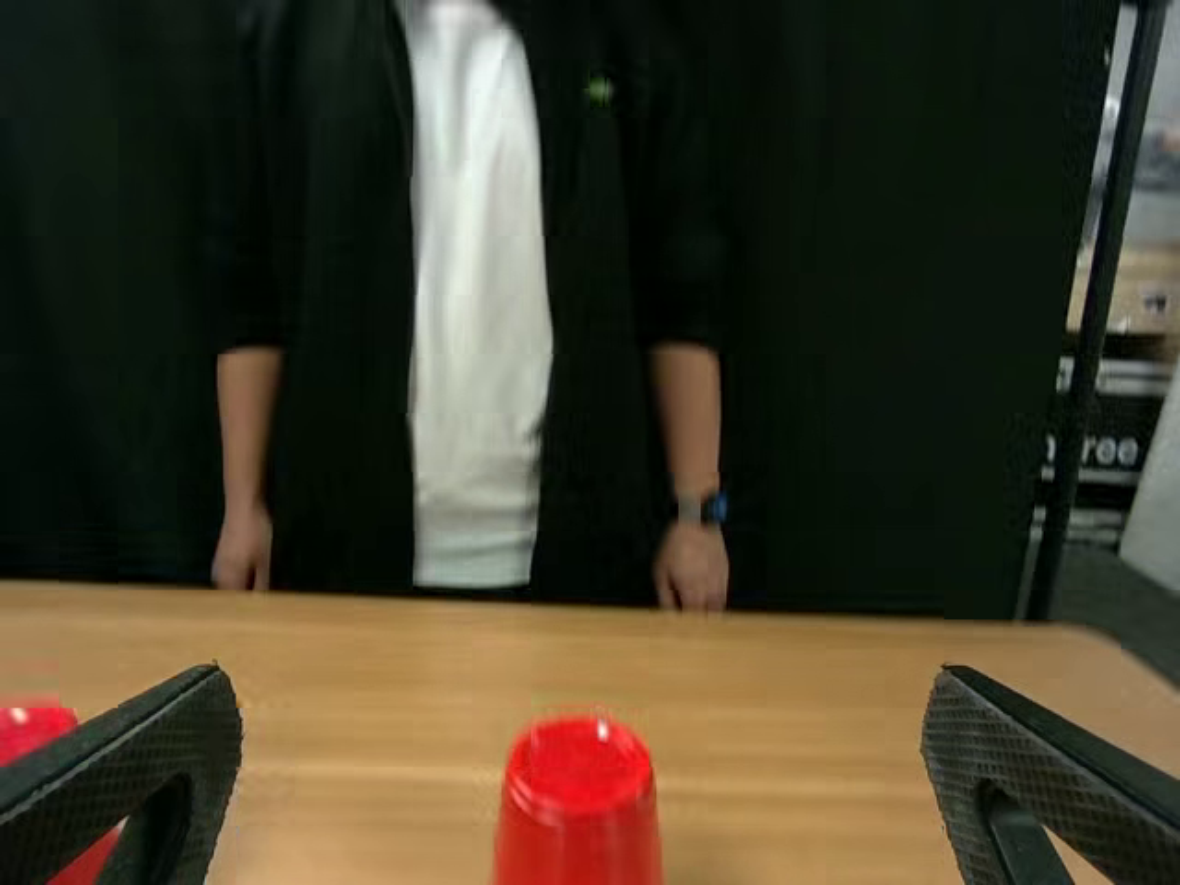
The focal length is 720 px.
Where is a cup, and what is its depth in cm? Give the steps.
Pixel: (579, 825)
Edge pixels: (502, 801), (655, 801)
Apparent size = 655 - 502 = 153 px
Actual size: about 6.3 cm
Distance from the camera = focal length * actual size / apparent size = 720 * 6.3 / 153 = 29.6 cm
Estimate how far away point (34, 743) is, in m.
0.305
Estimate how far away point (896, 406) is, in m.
0.912
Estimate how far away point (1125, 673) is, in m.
0.588
